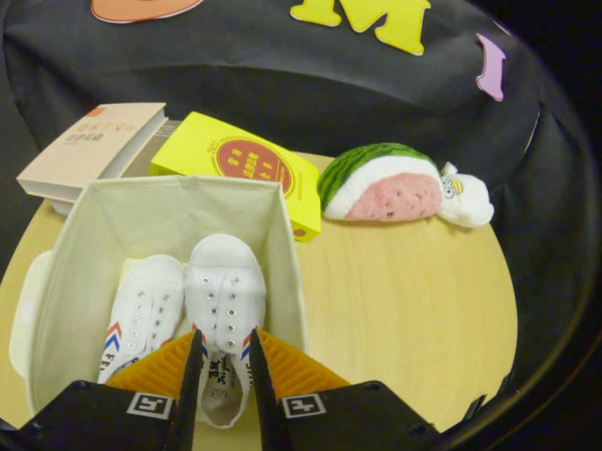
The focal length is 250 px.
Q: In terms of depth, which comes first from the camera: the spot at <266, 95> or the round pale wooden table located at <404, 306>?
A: The round pale wooden table located at <404, 306>.
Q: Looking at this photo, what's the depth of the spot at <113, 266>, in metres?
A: About 0.181 m.
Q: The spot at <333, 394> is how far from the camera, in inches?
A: About 2.7 in.
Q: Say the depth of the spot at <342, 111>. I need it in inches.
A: About 20.3 in.
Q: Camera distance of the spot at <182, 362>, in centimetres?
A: About 9.0 cm.
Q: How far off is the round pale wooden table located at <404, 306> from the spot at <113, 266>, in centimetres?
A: About 33.1 cm.
